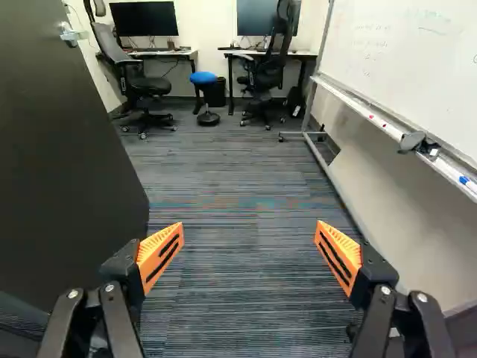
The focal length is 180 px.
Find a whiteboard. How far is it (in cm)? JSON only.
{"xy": [405, 54], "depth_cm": 74.0}
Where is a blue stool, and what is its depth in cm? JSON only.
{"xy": [204, 80], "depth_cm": 201.9}
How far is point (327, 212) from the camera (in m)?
1.299
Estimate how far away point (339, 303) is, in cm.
86.3
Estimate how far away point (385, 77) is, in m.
0.852
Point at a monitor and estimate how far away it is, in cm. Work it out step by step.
Pixel: (141, 18)
Edges: (113, 19), (175, 18)
Size in the image = √((175 - 113)² + (19 - 18)²) = 62 px
Real size ≈ 80.0 cm
Depth = focal length · real size / size in the image = 180 · 80.0 / 62 = 232.3 cm
